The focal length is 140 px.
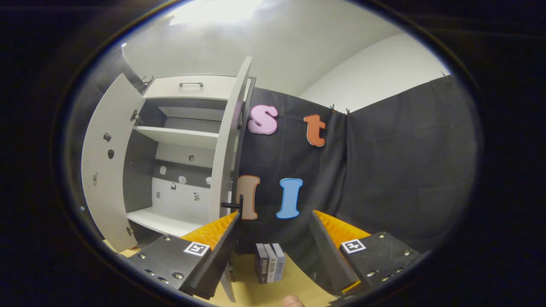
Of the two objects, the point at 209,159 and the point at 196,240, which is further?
the point at 209,159

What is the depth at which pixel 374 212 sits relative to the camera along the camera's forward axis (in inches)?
20.67

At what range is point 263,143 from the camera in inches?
31.94

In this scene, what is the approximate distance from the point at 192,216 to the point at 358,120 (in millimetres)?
1270

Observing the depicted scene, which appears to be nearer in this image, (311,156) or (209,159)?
(209,159)

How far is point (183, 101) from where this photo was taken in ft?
1.400

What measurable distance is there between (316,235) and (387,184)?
68.3 centimetres

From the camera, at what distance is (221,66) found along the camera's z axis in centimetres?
124.8

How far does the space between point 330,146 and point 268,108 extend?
1.682 ft

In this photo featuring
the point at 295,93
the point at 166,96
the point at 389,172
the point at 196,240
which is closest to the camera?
the point at 196,240

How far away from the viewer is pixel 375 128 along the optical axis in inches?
25.43

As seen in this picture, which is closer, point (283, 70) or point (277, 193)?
point (277, 193)

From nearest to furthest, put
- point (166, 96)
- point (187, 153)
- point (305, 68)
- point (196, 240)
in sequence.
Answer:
point (196, 240), point (166, 96), point (187, 153), point (305, 68)

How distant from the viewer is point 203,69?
1249 millimetres

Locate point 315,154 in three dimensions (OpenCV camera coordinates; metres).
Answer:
(0.277, -0.017, 0.859)

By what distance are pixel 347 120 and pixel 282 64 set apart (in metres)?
1.078

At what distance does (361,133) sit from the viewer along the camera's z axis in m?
0.746

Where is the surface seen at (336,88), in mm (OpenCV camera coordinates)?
(643, -780, 1121)

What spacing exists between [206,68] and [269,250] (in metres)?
2.079

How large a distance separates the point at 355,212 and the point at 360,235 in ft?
2.517

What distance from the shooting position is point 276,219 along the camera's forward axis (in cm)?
75.5

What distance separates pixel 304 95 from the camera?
170.3 cm

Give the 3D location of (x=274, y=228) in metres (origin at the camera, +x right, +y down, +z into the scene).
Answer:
(0.006, 0.513, 0.742)
